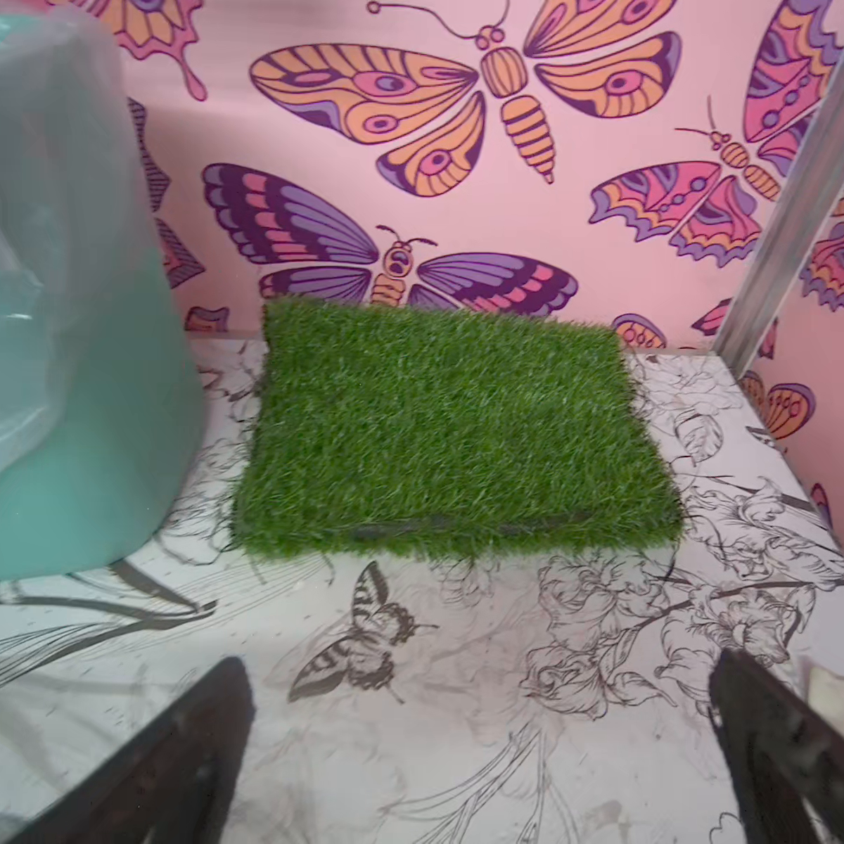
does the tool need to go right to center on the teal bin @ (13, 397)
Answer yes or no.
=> No.
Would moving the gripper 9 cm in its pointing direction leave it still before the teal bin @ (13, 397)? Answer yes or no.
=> Yes.
